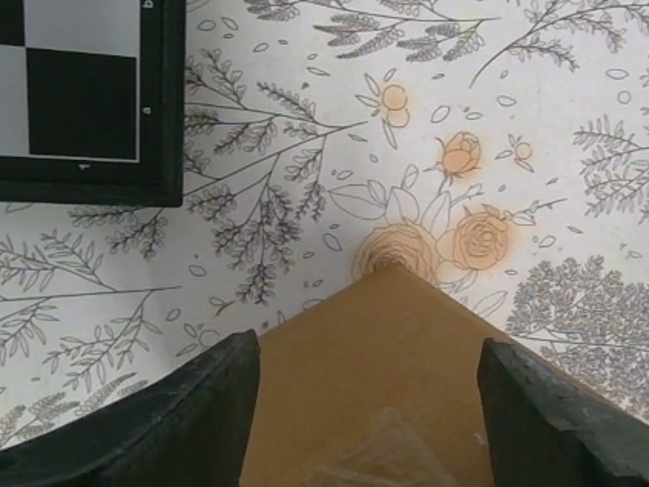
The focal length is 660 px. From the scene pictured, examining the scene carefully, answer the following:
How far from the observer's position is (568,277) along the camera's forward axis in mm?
306

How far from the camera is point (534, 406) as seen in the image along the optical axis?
0.099m

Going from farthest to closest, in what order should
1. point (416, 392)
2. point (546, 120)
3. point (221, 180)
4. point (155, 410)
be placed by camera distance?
point (546, 120)
point (221, 180)
point (416, 392)
point (155, 410)

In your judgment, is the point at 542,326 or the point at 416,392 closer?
the point at 416,392

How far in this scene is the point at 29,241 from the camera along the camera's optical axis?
259mm

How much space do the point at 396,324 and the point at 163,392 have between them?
0.140 meters

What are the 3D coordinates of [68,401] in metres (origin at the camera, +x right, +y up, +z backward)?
(-0.103, -0.064, -0.272)

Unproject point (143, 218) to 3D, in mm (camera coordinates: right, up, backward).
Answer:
(-70, 9, -265)

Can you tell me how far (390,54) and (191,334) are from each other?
0.462 ft

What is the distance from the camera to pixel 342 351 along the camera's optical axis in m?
0.235

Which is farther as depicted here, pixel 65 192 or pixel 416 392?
pixel 65 192

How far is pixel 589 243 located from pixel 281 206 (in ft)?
0.483

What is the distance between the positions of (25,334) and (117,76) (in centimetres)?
10.7

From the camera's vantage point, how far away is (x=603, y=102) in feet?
0.962

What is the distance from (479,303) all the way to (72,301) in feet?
0.568

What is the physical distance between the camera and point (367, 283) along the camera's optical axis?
0.919 feet

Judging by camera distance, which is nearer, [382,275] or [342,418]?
[342,418]

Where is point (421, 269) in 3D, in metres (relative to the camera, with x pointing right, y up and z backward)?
(0.043, -0.012, -0.291)

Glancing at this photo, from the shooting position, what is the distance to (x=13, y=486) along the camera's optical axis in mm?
67

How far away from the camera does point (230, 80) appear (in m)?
0.262

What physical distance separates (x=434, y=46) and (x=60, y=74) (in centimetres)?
14.3

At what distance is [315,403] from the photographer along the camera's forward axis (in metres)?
0.209

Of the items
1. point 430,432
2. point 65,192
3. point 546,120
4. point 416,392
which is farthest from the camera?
point 546,120
